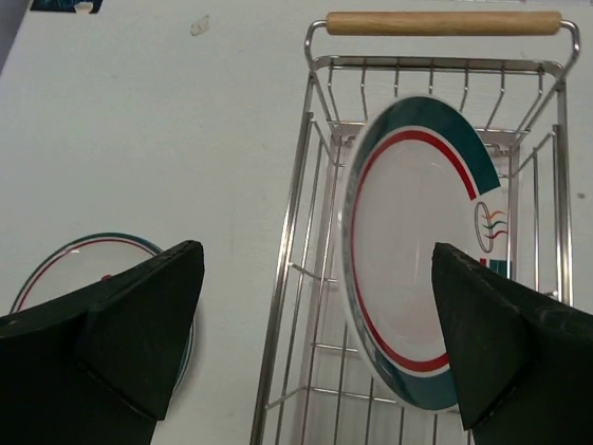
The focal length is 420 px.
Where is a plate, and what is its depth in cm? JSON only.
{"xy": [421, 185], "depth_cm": 28.0}
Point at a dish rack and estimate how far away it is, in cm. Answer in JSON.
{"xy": [320, 402], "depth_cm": 36.7}
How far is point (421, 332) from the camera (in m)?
0.262
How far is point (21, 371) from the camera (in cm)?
6.4
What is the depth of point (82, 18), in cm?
54.8
